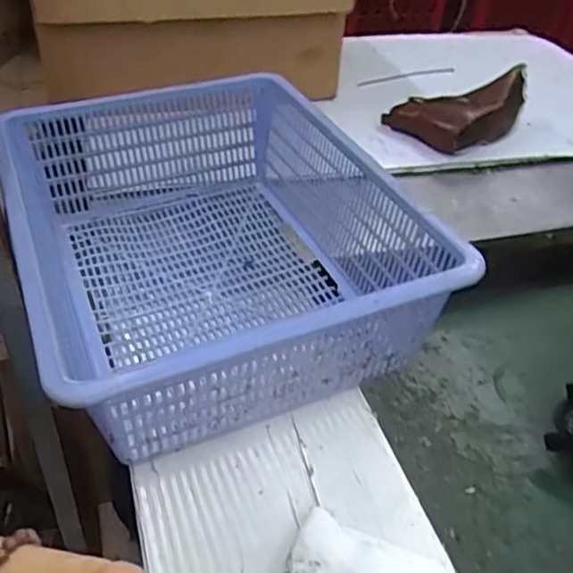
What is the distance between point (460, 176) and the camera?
1.002 m

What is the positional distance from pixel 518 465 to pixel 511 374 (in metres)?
0.132

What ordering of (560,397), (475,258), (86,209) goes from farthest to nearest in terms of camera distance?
1. (86,209)
2. (560,397)
3. (475,258)

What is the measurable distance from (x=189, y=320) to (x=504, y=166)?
0.626m

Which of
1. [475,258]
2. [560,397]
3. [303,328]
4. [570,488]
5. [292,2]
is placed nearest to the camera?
[303,328]

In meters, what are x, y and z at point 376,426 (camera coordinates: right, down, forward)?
(0.086, 0.134, 0.587)

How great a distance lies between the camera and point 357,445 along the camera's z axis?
22.40 inches

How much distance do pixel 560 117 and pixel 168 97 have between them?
738mm

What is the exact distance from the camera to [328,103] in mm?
1149

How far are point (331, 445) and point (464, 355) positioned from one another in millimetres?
244

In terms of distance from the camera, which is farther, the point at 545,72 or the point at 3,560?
the point at 545,72

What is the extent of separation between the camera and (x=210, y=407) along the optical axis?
0.528 metres

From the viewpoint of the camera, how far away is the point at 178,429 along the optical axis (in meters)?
0.529

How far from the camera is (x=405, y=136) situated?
1037mm

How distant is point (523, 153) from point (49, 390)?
0.892m

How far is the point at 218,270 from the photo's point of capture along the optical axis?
765mm

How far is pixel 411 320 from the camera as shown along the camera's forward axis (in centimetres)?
55.4

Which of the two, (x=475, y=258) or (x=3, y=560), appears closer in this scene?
(x=3, y=560)

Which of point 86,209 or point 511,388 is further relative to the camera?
point 86,209

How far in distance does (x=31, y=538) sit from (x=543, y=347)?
0.625 m

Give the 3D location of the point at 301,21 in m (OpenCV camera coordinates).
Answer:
(0.024, -0.435, 1.009)

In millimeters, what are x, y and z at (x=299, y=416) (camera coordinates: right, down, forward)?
(12, 125, 589)

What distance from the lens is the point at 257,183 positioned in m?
0.890
